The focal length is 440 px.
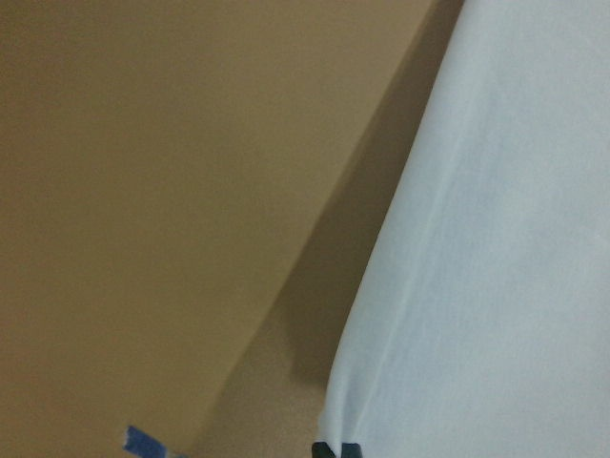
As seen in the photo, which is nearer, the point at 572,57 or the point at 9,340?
the point at 9,340

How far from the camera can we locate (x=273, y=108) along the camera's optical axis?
0.199 metres

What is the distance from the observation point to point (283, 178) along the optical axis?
200 mm

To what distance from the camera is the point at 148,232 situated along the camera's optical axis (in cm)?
19.3

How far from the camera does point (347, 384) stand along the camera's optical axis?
0.180 meters

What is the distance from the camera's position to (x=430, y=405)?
19.6 centimetres

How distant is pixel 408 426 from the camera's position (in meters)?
0.192

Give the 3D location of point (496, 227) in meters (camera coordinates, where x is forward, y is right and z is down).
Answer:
(0.206, 0.088, -0.002)

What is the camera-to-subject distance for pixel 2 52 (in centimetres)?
18.6

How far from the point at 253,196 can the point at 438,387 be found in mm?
119

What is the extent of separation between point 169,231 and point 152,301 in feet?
0.103

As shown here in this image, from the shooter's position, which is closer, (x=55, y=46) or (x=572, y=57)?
(x=55, y=46)

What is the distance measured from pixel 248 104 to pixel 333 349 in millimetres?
118

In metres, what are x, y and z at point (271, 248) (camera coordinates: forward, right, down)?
(0.200, -0.015, 0.008)

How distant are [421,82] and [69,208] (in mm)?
167

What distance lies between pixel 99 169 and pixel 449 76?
0.527 feet

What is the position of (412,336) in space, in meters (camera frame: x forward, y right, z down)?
(0.194, 0.047, 0.046)

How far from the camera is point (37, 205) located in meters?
0.188

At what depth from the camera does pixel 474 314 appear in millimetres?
203

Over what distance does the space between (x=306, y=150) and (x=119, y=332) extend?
0.115 meters
